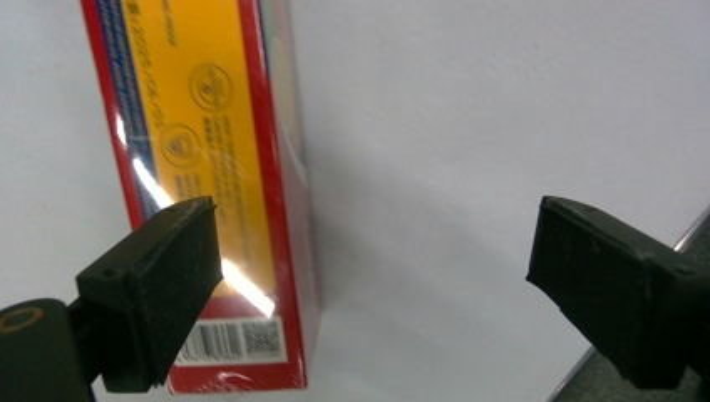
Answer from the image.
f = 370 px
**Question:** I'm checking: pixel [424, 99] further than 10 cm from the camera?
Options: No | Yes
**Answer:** Yes

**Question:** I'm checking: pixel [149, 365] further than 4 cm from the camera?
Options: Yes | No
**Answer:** Yes

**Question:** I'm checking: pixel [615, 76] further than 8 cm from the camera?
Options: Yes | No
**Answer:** Yes

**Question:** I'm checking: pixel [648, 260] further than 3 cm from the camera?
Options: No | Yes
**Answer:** Yes

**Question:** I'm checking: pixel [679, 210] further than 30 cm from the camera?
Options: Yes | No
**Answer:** No

